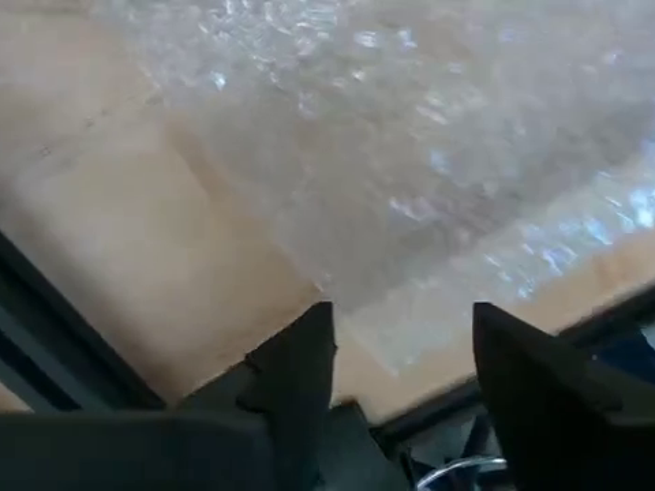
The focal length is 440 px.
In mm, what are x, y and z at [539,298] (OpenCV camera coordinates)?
(78, 19, 156)

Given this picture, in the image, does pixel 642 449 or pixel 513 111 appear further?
pixel 513 111

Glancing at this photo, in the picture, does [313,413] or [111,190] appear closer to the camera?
[313,413]

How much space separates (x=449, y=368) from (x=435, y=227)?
5.9 centimetres

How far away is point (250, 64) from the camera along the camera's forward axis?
0.414 feet

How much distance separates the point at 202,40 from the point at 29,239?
82 millimetres

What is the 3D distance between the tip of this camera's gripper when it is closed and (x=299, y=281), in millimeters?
53

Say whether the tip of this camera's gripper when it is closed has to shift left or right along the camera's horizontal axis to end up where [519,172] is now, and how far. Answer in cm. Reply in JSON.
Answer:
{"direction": "right", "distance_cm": 4.2}

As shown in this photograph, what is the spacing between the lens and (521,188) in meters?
0.140

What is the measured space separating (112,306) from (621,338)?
18.5cm

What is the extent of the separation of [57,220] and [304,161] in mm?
78

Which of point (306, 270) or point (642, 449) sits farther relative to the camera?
point (306, 270)

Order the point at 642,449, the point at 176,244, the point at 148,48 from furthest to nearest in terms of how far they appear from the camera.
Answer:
the point at 176,244
the point at 148,48
the point at 642,449

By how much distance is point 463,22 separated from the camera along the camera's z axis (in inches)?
4.81

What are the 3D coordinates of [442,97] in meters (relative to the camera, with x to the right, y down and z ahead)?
(0.035, -0.044, 0.130)

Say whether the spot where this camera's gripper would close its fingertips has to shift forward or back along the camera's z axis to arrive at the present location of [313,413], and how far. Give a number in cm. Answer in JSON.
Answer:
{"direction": "back", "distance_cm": 2.8}

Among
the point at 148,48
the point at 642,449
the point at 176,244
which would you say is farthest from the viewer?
the point at 176,244

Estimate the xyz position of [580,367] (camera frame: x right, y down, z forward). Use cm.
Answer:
(4.1, 2.0, 6.8)

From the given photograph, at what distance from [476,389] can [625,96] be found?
0.116m

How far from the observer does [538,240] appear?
5.80 inches

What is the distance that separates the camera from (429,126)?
133mm

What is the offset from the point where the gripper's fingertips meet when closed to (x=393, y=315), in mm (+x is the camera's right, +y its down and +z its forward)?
(4, 5, 49)

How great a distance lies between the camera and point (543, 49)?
0.125m

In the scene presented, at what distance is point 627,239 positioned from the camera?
0.147 metres

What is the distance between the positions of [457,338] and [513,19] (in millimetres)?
107

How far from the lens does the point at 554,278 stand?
153 millimetres

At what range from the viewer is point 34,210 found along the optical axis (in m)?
0.140
